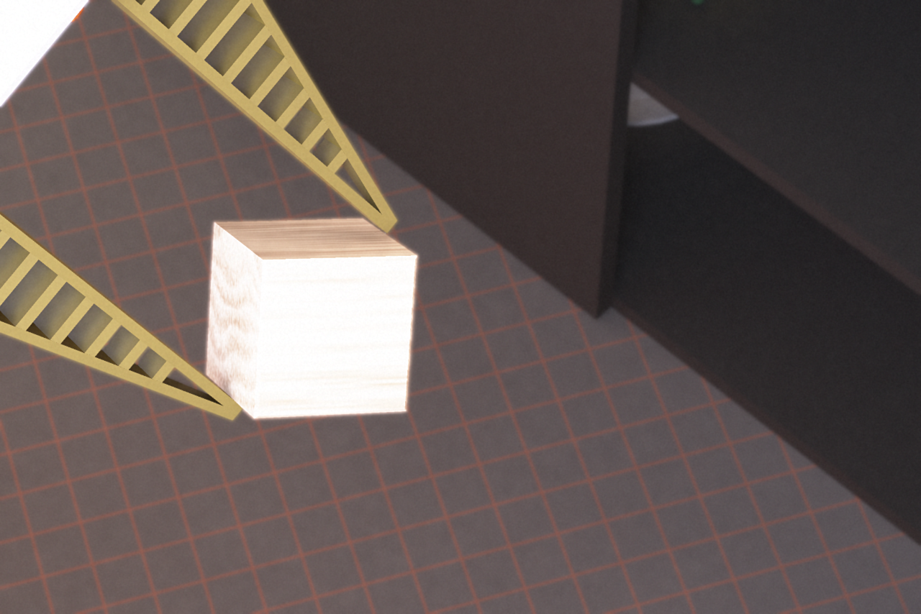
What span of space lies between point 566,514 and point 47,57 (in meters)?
0.463

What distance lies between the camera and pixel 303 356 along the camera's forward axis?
72.5cm

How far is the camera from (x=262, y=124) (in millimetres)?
719

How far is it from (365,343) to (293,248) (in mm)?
26

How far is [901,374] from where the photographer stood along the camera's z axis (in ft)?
6.456

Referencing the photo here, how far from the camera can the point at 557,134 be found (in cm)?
189.2

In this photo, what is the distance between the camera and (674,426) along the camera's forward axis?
1961 millimetres

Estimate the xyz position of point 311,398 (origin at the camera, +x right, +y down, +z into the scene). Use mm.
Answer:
(-32, 20, 729)

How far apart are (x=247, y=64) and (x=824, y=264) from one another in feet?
4.302

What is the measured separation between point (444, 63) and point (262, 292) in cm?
122.7

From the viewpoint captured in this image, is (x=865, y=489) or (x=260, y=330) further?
(x=865, y=489)

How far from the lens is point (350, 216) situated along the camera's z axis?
80.48 inches

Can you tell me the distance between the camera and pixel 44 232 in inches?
80.10

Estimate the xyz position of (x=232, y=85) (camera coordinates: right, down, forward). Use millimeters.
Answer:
(-49, -47, 713)

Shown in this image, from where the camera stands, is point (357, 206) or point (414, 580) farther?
point (414, 580)

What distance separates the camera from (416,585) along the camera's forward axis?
74.74 inches

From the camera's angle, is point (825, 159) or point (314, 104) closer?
point (314, 104)
